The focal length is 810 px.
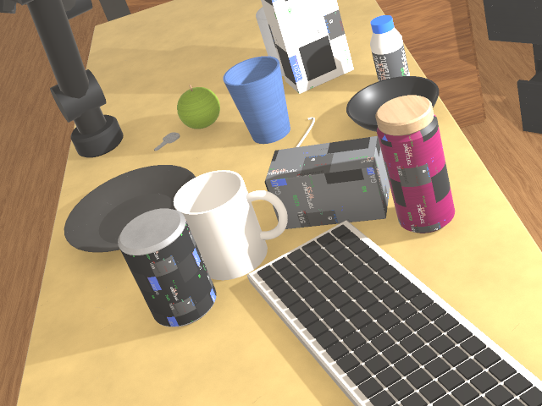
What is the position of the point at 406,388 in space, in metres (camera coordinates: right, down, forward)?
(0.114, 0.157, 0.688)

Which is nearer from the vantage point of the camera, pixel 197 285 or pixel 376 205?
pixel 197 285

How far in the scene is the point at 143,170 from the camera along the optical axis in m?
1.119

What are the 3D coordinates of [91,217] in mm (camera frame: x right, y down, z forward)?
(-241, 20, 1078)

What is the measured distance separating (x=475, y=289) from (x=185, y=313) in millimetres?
295

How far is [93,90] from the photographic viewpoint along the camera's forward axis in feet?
3.941

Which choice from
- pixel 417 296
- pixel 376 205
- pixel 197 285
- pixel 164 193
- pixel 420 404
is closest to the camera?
pixel 420 404

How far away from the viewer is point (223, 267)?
0.894 metres

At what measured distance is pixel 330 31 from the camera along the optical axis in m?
1.191

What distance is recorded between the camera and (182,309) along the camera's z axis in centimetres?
84.3

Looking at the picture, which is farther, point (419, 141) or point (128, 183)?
point (128, 183)

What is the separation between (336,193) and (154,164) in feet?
1.190

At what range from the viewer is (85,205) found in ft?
3.577

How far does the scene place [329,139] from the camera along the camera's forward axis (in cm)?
109.0

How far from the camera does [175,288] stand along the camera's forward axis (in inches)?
32.59

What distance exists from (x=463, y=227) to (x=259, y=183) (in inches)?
11.44

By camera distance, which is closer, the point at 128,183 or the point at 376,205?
the point at 376,205

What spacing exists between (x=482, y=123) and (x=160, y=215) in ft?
5.412

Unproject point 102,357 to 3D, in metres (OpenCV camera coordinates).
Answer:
(-0.179, 0.164, 0.856)

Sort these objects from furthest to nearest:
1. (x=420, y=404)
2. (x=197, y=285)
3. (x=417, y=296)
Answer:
(x=197, y=285) → (x=417, y=296) → (x=420, y=404)

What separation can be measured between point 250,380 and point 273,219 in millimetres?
254

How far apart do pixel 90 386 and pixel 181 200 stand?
0.224 metres

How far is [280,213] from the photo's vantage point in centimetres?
88.7
